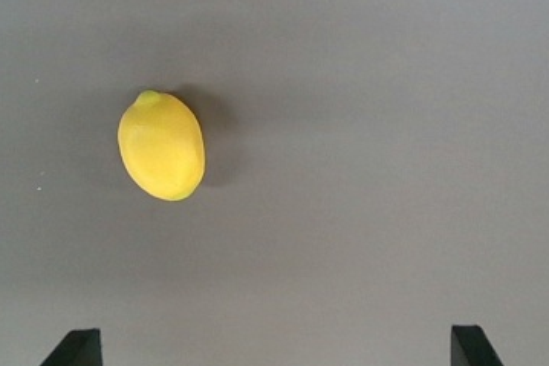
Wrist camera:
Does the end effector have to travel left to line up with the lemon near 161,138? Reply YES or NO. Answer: YES
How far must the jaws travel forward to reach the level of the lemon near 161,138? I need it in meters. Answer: About 0.291m along the axis.
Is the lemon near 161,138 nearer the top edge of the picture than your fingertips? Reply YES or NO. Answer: YES.
